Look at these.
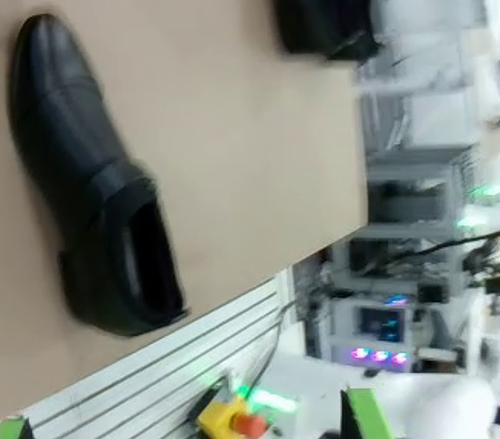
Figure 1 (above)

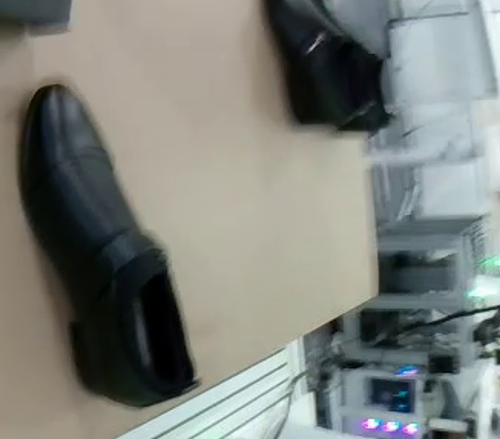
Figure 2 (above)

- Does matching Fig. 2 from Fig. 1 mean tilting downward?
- No.
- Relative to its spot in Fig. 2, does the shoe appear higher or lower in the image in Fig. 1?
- Higher.
